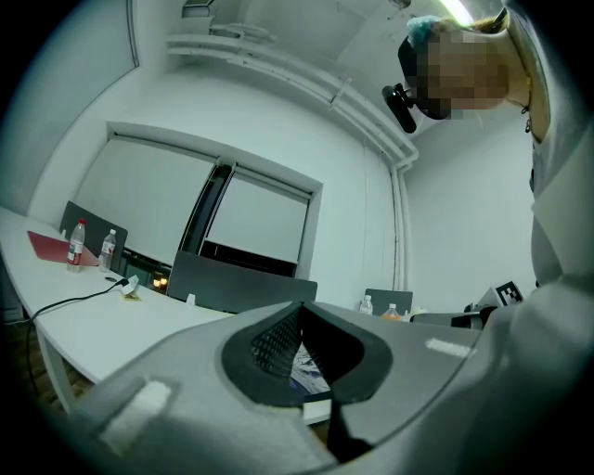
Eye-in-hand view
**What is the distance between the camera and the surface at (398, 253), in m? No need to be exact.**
It's about 1.35m away.

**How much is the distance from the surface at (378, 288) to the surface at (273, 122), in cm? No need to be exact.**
About 179cm apart.

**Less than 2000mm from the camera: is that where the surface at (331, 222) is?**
Yep.

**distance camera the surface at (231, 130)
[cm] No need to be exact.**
85cm or so.

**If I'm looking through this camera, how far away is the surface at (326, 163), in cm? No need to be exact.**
The camera is 117cm from the surface at (326, 163).

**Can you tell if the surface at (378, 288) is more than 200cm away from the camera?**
Nope.

